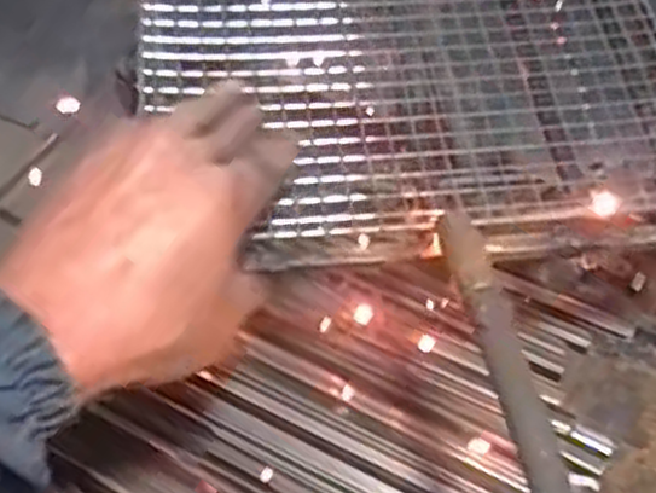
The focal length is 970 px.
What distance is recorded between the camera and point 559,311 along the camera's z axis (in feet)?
1.938

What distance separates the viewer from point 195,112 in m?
0.429

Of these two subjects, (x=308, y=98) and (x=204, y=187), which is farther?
(x=308, y=98)

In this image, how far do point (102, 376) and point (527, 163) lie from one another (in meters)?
0.251

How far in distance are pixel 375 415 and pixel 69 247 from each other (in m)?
0.222

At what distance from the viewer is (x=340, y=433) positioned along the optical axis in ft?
1.676

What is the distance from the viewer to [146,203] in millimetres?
358

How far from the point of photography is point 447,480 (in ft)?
1.613

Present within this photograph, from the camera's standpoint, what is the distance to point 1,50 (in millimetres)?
1344

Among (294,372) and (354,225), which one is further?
(294,372)

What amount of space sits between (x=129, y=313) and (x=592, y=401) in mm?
317

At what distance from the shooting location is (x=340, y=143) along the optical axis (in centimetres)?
49.1

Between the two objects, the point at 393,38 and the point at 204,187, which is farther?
the point at 393,38

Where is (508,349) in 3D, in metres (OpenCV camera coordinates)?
(0.067, 0.038, 0.360)

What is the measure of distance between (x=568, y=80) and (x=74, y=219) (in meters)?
0.289

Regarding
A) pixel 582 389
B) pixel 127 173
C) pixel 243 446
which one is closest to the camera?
pixel 127 173

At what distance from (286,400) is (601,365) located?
0.629 feet

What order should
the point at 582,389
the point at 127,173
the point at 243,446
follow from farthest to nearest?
1. the point at 582,389
2. the point at 243,446
3. the point at 127,173

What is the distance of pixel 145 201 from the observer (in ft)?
1.176

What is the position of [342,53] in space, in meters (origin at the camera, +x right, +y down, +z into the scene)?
(0.008, -0.107, 0.542)

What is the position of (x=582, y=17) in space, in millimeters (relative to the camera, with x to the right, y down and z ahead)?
(146, -131, 556)

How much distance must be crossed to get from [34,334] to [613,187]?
292 mm

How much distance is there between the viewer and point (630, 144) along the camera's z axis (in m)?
0.497
